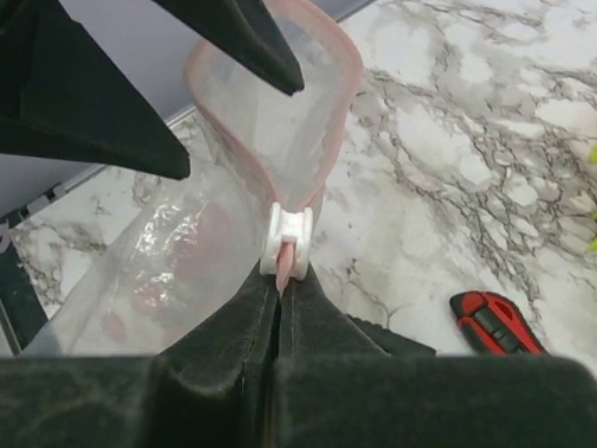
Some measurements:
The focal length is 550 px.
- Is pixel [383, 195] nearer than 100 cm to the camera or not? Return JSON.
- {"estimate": true}
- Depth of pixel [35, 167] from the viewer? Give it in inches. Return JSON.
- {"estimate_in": 21.9}
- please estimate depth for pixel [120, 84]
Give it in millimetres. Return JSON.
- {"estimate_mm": 200}
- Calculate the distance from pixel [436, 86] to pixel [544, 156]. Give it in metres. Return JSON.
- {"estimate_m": 0.126}
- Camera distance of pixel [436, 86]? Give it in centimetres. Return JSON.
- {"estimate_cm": 51.9}
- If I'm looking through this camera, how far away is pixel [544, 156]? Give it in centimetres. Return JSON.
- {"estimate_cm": 44.9}
